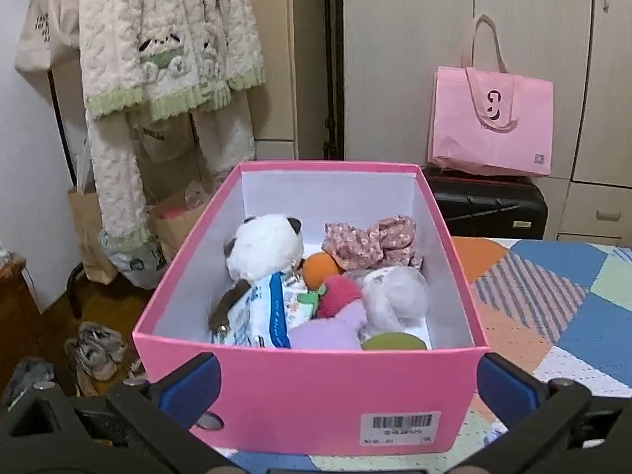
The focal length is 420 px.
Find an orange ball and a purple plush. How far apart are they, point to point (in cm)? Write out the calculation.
Orange ball: at (319, 264), depth ≈ 40.8 cm
Purple plush: at (319, 334), depth ≈ 31.2 cm
Offset across the image ≈ 5.2 cm
Depth offset = 40.8 - 31.2 = 9.6 cm
Total distance = √(offset across the image² + depth offset²) = √(5.2² + 9.6²) = 10.9 cm
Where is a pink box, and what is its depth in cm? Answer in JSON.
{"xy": [282, 399], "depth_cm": 23.2}
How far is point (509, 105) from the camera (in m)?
0.94
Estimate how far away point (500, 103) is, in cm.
94.6
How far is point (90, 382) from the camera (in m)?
1.07
